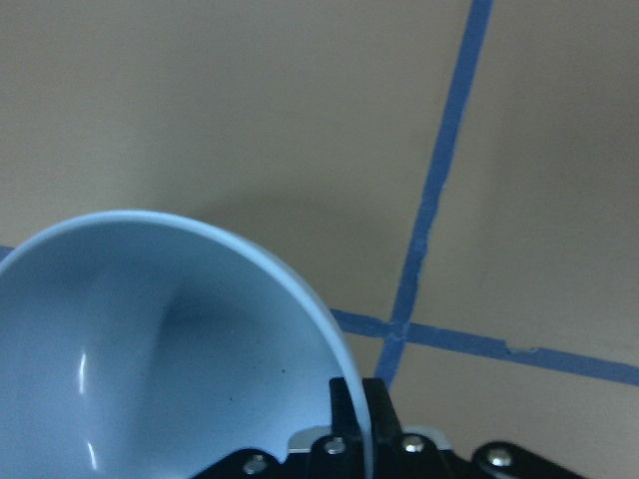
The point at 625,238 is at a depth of 217 mm.
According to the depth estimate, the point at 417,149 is 207 mm from the camera.
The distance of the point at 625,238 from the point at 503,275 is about 61 mm.
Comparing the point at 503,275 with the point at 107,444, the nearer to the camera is the point at 107,444.
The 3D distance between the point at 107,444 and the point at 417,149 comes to 179 mm.
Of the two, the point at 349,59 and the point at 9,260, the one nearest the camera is the point at 9,260.
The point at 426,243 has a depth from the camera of 212 mm.
